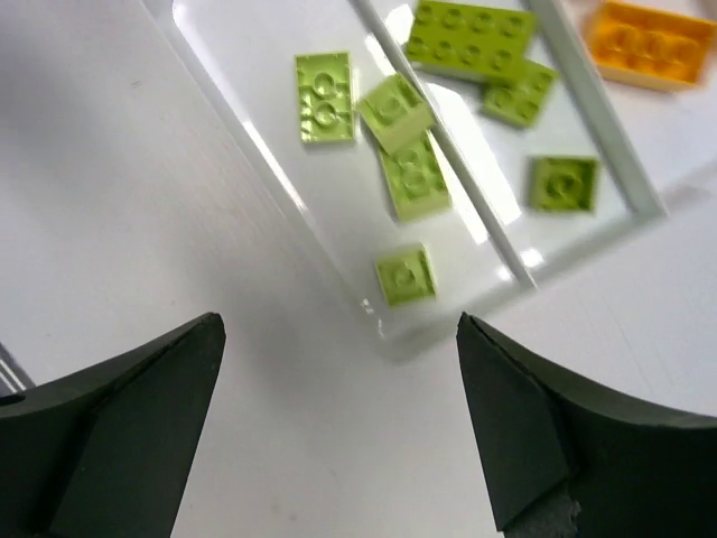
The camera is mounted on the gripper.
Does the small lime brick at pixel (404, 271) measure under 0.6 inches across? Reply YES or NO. NO.
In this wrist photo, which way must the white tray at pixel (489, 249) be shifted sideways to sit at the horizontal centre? left
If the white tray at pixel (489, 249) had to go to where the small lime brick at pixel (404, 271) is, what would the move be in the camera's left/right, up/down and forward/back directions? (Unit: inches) left by 2, then down by 1, then back by 0
